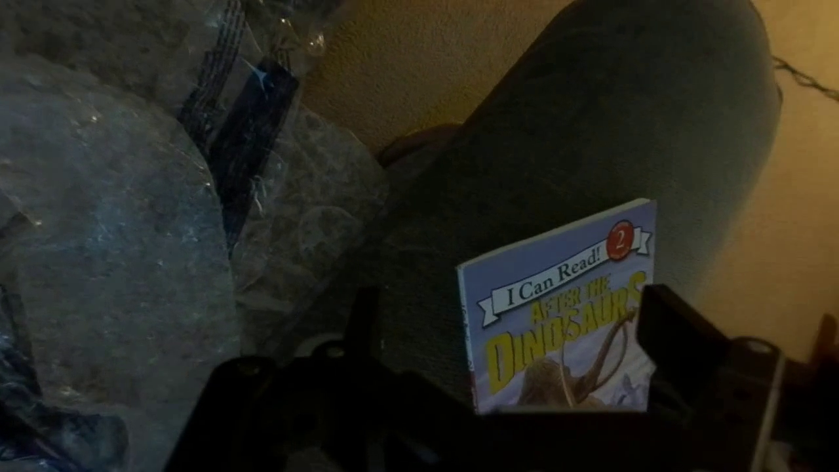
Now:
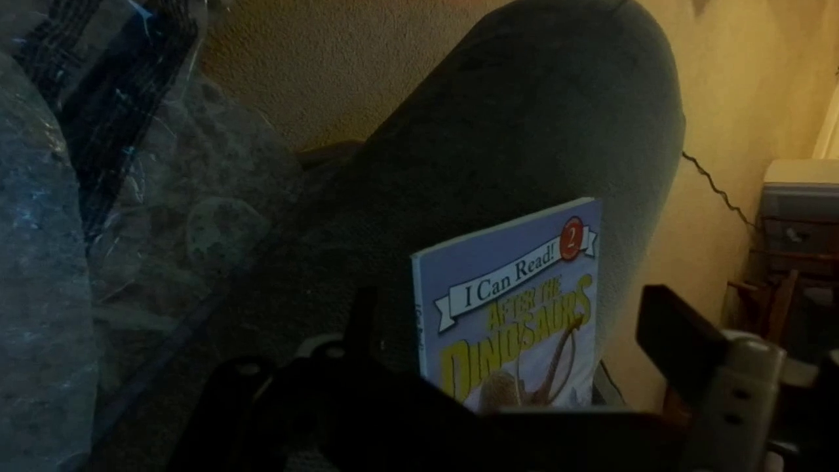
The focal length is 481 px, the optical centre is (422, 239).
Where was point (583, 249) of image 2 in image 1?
[635, 248]
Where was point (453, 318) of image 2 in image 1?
[497, 315]
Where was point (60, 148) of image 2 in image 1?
[209, 183]
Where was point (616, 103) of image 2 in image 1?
[684, 99]
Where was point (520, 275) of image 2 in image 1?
[563, 276]
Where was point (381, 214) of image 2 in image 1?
[448, 220]
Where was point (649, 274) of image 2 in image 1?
[794, 243]
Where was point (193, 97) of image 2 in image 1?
[300, 128]
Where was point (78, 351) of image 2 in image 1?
[228, 326]
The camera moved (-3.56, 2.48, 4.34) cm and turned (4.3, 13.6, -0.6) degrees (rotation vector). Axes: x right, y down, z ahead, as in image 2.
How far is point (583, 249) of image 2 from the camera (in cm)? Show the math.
Match in image 1: (635, 248)
Lens distortion: small
Corrected for the turn = (635, 248) rotated by (-4.3, -13.6, 0.6) degrees = (510, 284)
Shift in x = 510 − 583 = -73 px
Pixels from centre = 510 − 422 = 88 px
Depth = (focal length × move right − pixels from centre × move ahead) / shift = (481 × (-3.56) − 88 × 4.34) / (-73) = (-1712.36 − 381.92) / (-73) = -2094.28 / (-73) = 28.7 cm
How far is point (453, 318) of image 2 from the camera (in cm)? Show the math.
Match in image 1: (497, 315)
Lens distortion: small
Corrected for the turn = (497, 315) rotated by (-4.3, -13.6, 0.6) degrees = (381, 352)
Shift in x = 381 − 453 = -72 px
Pixels from centre = 381 − 422 = -41 px
Depth = (focal length × move right − pixels from centre × move ahead) / shift = (481 × (-3.56) − (-41) × 4.34) / (-72) = (-1712.36 − (-177.94)) / (-72) = -1534.42 / (-72) = 21.3 cm
